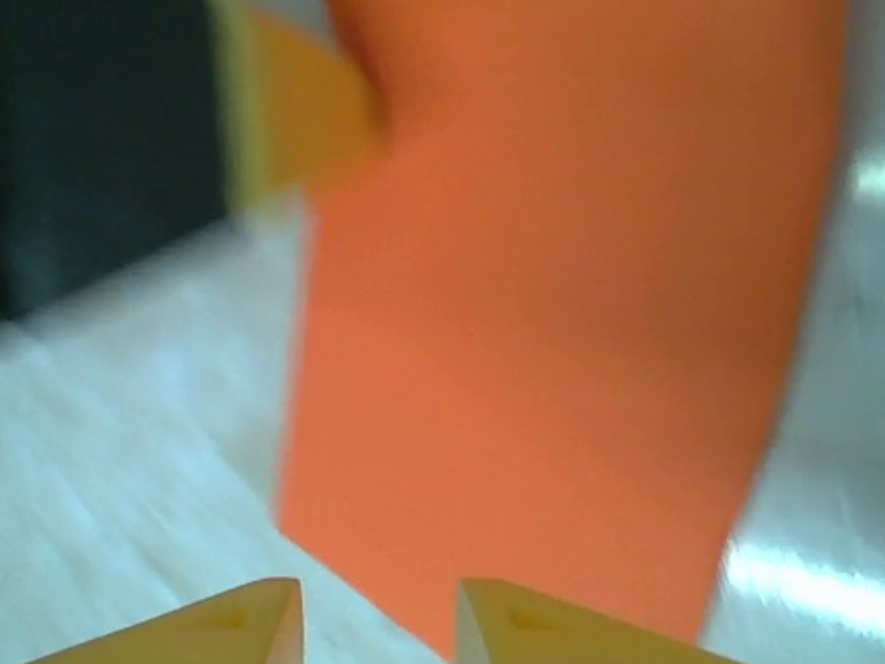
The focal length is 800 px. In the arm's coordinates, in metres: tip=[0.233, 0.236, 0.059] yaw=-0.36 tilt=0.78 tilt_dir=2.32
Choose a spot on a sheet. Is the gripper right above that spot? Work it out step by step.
Sheet: pixel (579, 224)
Going straight down, the gripper lands at: (590, 493)
Gap right in the image ≈ -0.003 m
Gap up in the image ≈ 0.045 m
Image right, in the arm's axes = (cos(yaw), sin(yaw)) = (cos(-0.36), sin(-0.36)) = (0.936, -0.352)
Image up, in the arm's axes = (-sin(yaw), cos(yaw)) = (0.352, 0.936)
Move = gap right * image right + gap up * image up = -0.003 * (0.936, -0.352) + 0.045 * (0.352, 0.936) = (0.013, 0.043) m
New position = tip + move = (0.233, 0.236) + (0.013, 0.043) = (0.246, 0.279) m
Distance to move = sqrt(0.013^2 + 0.043^2) = 0.045 m
Lined up (within 0.02 m)? 0.045 >= 0.02, so no
